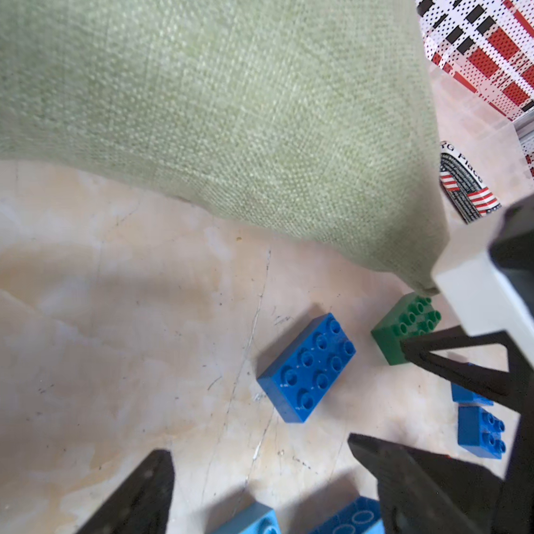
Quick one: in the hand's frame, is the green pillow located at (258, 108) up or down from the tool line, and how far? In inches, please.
Move the gripper 3.5 inches up.
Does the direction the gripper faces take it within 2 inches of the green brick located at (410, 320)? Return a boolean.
false
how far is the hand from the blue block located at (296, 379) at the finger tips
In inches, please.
That's about 3.7 inches.
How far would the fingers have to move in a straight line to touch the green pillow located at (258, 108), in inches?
Looks like 4.2 inches.
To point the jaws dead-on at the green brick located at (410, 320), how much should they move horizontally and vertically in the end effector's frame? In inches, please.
The gripper should go 4.4 inches right and 2.2 inches down.
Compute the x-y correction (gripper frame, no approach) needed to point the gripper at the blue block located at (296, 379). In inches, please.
The alignment correction needed for the blue block located at (296, 379) in the gripper frame is 0.5 inches right and 1.7 inches down.
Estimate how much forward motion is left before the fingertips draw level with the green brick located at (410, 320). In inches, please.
6.3 inches forward.
